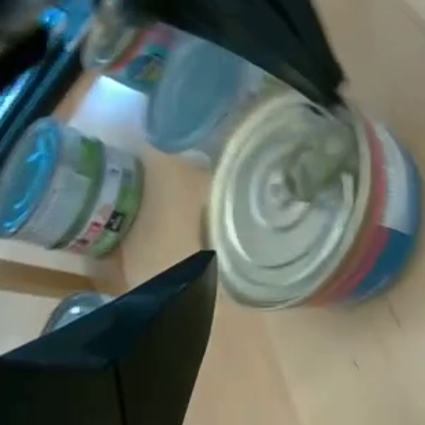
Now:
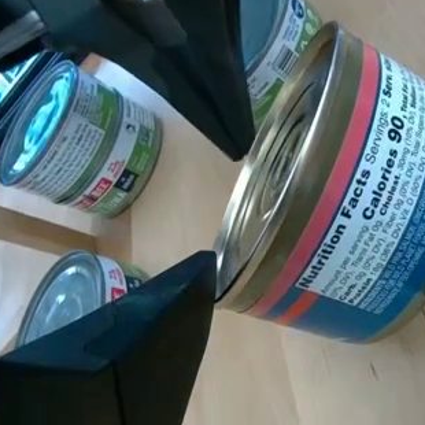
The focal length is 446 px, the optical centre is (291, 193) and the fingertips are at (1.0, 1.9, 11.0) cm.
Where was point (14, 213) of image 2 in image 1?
[7, 262]
